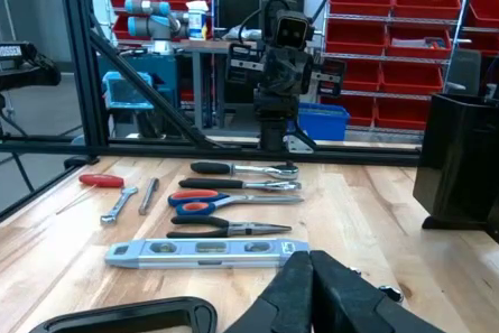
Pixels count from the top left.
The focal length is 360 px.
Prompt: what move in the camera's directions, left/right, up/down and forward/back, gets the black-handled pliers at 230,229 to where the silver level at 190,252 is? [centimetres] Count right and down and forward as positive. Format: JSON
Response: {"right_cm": -4, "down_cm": 2, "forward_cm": -6}

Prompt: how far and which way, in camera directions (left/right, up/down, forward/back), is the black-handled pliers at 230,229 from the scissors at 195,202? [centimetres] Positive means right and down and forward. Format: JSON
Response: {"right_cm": 6, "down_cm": 3, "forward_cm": -7}

